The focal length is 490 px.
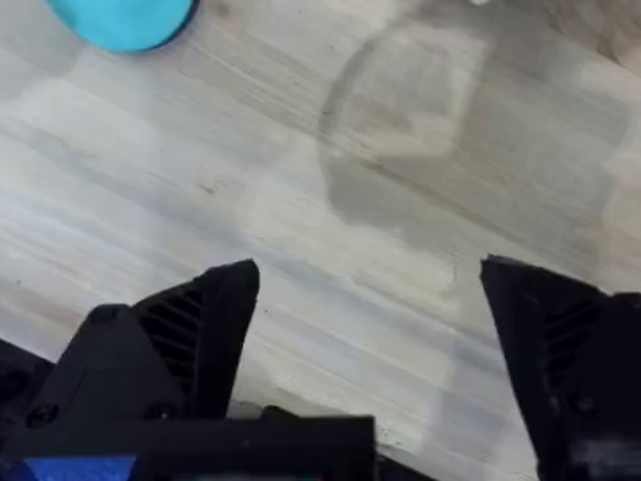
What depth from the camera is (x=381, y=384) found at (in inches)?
16.87

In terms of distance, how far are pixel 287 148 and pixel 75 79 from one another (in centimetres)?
16.3

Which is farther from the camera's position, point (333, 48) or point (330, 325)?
point (330, 325)

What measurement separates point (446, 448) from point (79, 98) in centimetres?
42.3

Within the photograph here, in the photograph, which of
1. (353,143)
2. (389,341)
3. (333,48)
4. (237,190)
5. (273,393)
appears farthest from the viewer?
(273,393)

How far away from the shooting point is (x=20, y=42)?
1.217 ft

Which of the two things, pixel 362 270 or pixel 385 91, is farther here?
pixel 362 270

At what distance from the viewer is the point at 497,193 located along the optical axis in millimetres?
341

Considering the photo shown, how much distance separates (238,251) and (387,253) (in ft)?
0.398

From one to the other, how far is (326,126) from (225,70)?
0.263 ft

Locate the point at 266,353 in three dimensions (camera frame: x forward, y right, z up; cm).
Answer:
(43.9, -4.7, -10.0)

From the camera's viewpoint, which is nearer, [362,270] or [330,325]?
[362,270]

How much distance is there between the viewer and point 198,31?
1.120 feet

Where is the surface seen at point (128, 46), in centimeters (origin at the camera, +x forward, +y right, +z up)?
(34.7, -13.1, 13.4)

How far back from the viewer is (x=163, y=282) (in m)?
0.430

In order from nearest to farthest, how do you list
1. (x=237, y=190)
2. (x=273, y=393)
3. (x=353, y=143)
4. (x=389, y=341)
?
(x=353, y=143) < (x=237, y=190) < (x=389, y=341) < (x=273, y=393)

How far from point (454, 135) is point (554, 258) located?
121 millimetres

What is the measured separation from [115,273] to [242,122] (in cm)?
18.0

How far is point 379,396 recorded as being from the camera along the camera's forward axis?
1.424 ft

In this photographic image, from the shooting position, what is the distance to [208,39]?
1.122 ft

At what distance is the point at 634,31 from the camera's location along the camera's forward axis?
0.284 meters

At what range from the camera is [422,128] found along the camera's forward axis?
1.099 feet

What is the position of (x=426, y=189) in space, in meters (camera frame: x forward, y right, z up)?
(0.351, 0.078, 0.038)
